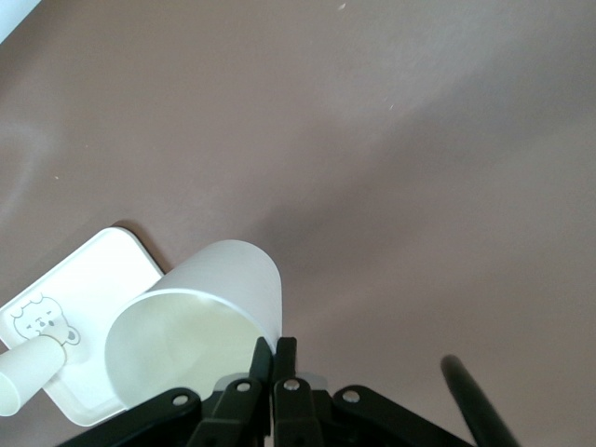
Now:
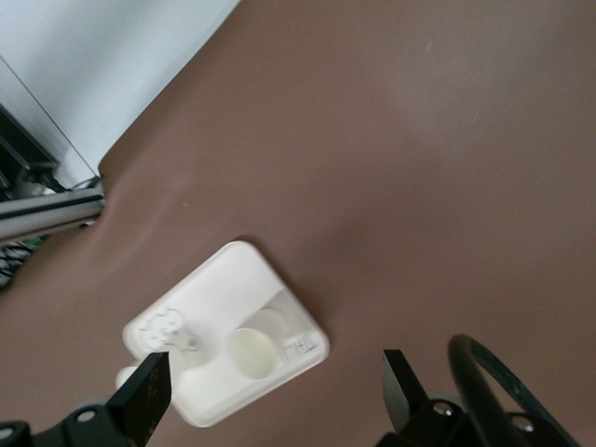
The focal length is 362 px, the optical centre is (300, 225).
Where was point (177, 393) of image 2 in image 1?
[56, 389]
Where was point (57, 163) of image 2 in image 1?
out of view
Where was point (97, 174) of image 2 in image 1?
out of view
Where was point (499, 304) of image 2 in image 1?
[405, 323]
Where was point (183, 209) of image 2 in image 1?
[54, 182]
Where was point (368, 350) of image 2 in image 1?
hidden
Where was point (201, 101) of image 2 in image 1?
[67, 48]
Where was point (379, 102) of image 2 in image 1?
[280, 72]
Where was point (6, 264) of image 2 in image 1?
out of view
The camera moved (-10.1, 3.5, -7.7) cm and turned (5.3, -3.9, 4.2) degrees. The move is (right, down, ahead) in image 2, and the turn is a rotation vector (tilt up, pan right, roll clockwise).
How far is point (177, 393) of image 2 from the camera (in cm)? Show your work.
In image 1: (56, 389)
Lens distortion: small
Corrected for the turn = (56, 389) rotated by (-5.3, 3.9, -4.2) degrees = (93, 440)
Shift in x = 93 - 177 = -84 px
Pixels from centre = 93 - 300 = -207 px
Depth = (focal length · move right - pixels from centre · move ahead) / shift = (362 · (-10.1) - (-207) · (-7.7)) / (-84) = (-3656.2 - 1593.9) / (-84) = -5250.1 / (-84) = 62.5 cm
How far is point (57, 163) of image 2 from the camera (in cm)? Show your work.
In image 1: out of view, so can't triangulate
Depth ≈ 58.0 cm
